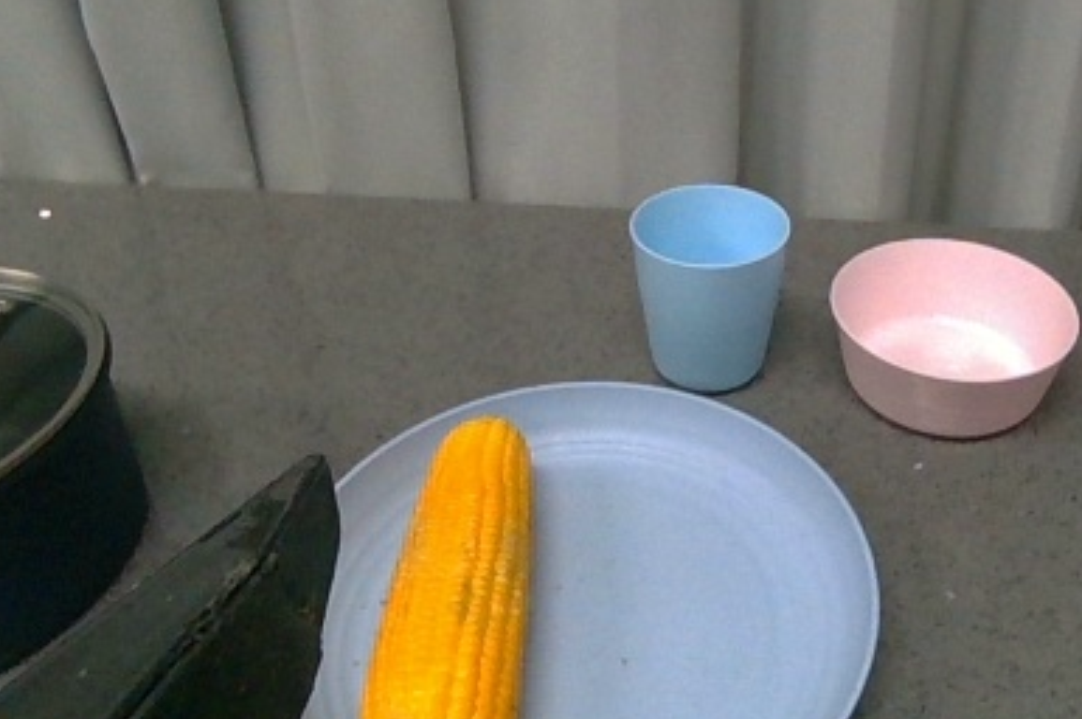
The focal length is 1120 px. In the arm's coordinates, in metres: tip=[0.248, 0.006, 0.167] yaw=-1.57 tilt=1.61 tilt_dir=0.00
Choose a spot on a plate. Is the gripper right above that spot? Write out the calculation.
Plate: at (684, 610)
Where the gripper would land: below the image
Offset right in the image ≈ -0.013 m
Offset up in the image ≈ 0.241 m
Image right, in the arm's axes = (cos(yaw), sin(yaw)) = (cos(-1.57), sin(-1.57)) = (0.001, -1.000)
Image up, in the arm's axes = (-sin(yaw), cos(yaw)) = (1.000, 0.001)
Move = offset right × image right + offset up × image up = -0.013 × (0.001, -1.000) + 0.241 × (1.000, 0.001) = (0.241, 0.013) m
New position = tip + move = (0.248, 0.006) + (0.241, 0.013) = (0.489, 0.019) m
Length of the move = √(0.241² + 0.013²) = 0.241 m
Lined up (within 0.02 m)? 0.241 ≥ 0.02, so no
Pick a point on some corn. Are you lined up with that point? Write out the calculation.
Corn: at (456, 599)
Where the gripper would land: below the image
Offset right in the image ≈ -0.091 m
Offset up in the image ≈ 0.203 m
Image right, in the arm's axes = (cos(yaw), sin(yaw)) = (cos(-1.57), sin(-1.57)) = (0.001, -1.000)
Image up, in the arm's axes = (-sin(yaw), cos(yaw)) = (1.000, 0.001)
Move = offset right × image right + offset up × image up = -0.091 × (0.001, -1.000) + 0.203 × (1.000, 0.001) = (0.203, 0.091) m
New position = tip + move = (0.248, 0.006) + (0.203, 0.091) = (0.451, 0.097) m
Length of the move = √(0.203² + 0.091²) = 0.222 m
Lined up (within 0.02 m)? 0.222 ≥ 0.02, so no
